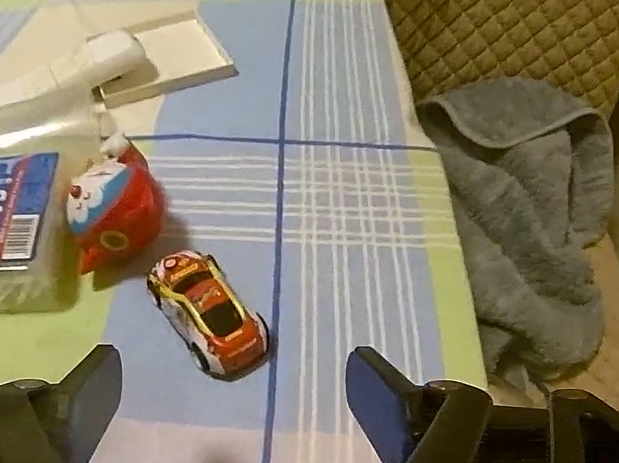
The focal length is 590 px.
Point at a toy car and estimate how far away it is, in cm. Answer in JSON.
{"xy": [227, 338], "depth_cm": 22.8}
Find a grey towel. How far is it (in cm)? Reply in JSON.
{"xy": [527, 152], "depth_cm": 63.2}
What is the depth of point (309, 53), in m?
0.397
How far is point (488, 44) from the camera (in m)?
0.663
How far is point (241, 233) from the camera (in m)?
0.290
